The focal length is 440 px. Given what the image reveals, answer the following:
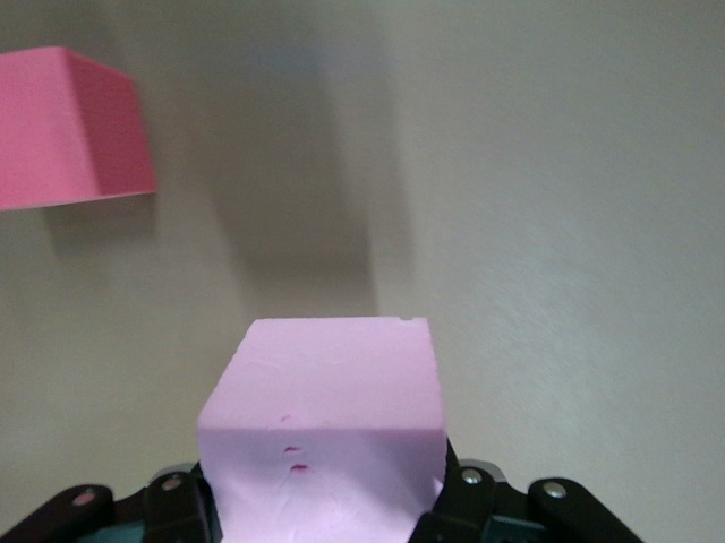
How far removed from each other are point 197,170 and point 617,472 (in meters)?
0.30

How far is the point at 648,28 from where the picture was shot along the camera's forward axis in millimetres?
202

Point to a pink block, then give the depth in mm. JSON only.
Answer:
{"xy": [322, 436], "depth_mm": 107}

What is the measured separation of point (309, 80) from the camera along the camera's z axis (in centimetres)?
22.4

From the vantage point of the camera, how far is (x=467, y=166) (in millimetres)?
226

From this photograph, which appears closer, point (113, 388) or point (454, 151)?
point (454, 151)

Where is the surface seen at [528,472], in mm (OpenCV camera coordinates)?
(100, 122, 266)

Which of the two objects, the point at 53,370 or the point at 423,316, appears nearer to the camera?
the point at 423,316

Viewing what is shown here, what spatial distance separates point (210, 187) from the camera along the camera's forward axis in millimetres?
243

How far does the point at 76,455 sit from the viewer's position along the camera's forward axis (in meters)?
0.30

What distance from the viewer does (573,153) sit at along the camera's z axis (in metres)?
0.22

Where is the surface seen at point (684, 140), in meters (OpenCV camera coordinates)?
(0.156, -0.065, 0.212)

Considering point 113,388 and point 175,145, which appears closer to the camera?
point 175,145

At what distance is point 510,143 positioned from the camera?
0.725 feet

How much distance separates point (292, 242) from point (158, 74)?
114 millimetres

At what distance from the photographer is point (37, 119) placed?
179mm

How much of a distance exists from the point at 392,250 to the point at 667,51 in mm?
161

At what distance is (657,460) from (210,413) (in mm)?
266
